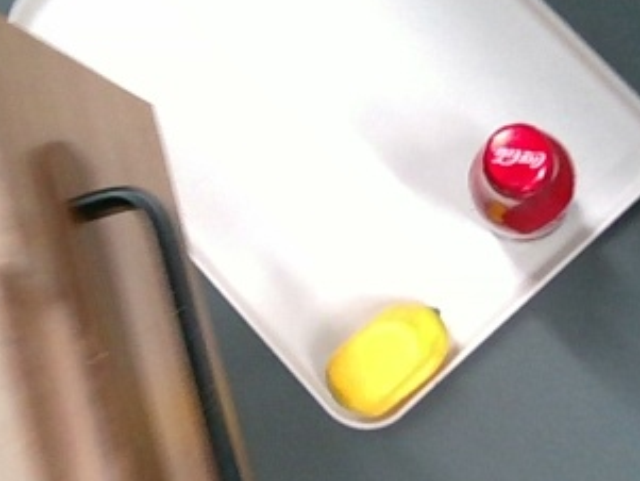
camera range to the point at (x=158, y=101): 57.0 centimetres
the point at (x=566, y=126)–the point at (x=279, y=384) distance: 24.5 centimetres
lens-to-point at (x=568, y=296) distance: 49.9 centimetres
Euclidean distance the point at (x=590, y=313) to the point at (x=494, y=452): 10.5 centimetres
